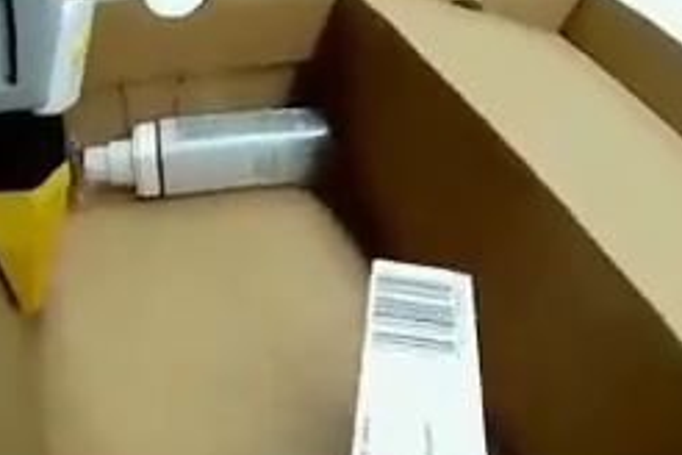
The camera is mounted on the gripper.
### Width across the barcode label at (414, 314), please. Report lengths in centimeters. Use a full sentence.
Width-wise, the barcode label at (414, 314) comes in at 2.1 cm.

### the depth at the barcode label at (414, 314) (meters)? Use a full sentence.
The barcode label at (414, 314) has a depth from the camera of 0.140 m.

